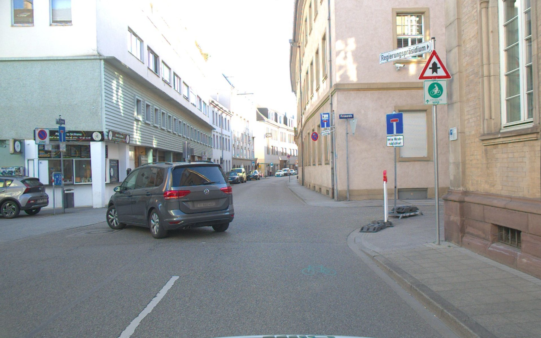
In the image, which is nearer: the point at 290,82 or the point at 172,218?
the point at 172,218

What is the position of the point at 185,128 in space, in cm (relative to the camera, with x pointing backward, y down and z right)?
(-3867, -303, -762)

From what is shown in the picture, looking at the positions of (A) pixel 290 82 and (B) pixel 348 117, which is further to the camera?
(A) pixel 290 82

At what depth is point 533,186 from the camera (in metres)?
5.97

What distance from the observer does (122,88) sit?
73.4 feet

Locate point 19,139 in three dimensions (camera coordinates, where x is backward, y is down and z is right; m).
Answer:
(-19.90, -1.13, -11.18)

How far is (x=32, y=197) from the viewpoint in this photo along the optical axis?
1651 cm

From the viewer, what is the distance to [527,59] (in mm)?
6419

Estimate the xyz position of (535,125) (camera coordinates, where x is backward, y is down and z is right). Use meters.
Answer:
(-5.88, -0.50, 3.36)

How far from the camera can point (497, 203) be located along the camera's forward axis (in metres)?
6.76

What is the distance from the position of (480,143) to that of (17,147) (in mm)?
18663

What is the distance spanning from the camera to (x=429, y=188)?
67.4 feet

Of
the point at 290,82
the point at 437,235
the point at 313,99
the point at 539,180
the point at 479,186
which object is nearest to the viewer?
the point at 539,180

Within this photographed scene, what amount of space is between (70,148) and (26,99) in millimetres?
2657

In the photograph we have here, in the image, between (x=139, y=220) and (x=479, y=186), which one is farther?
(x=139, y=220)

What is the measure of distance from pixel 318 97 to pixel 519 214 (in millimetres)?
21225

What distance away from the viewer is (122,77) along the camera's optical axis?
22.5m

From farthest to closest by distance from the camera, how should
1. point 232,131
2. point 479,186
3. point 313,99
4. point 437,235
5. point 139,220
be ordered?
1. point 232,131
2. point 313,99
3. point 139,220
4. point 437,235
5. point 479,186

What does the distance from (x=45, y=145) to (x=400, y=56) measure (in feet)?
45.4

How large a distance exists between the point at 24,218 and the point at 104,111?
5.78 m

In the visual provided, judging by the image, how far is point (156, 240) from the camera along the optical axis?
9545 millimetres

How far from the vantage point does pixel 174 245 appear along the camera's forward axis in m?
8.92

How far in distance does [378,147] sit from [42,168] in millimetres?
14910
